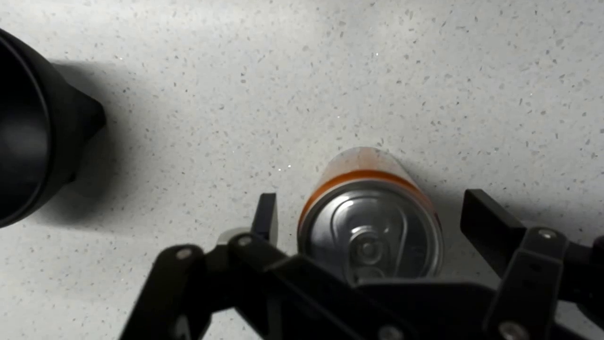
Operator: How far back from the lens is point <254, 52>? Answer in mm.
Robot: Approx. 233 mm.
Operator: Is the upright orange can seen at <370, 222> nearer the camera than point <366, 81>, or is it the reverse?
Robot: The upright orange can seen at <370, 222>.
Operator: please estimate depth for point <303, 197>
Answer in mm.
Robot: Approx. 242 mm.
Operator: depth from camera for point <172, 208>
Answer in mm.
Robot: Approx. 255 mm.
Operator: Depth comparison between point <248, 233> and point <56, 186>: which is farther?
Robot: Point <56, 186>.
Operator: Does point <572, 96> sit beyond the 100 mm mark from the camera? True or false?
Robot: True.
